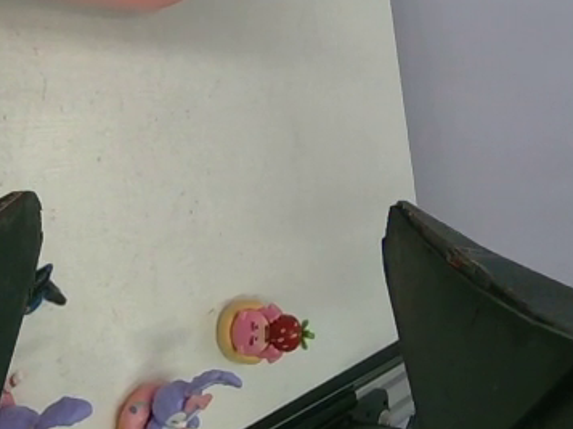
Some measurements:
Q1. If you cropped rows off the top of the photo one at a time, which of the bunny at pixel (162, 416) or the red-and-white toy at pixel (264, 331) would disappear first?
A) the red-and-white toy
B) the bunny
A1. A) the red-and-white toy

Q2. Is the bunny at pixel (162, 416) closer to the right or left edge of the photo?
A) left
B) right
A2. A) left

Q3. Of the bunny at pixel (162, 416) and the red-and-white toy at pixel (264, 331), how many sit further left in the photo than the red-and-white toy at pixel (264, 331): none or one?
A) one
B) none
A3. A) one

